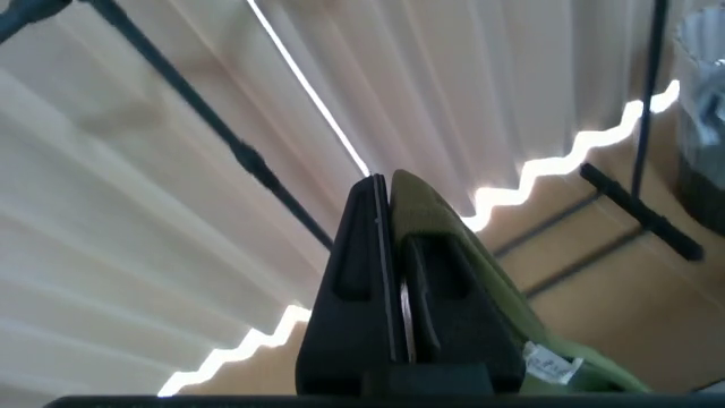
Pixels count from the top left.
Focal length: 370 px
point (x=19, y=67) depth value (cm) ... 59.3
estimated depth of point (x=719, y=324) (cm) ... 82.8
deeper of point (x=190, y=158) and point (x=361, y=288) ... point (x=190, y=158)
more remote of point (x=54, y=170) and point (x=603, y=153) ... point (x=603, y=153)
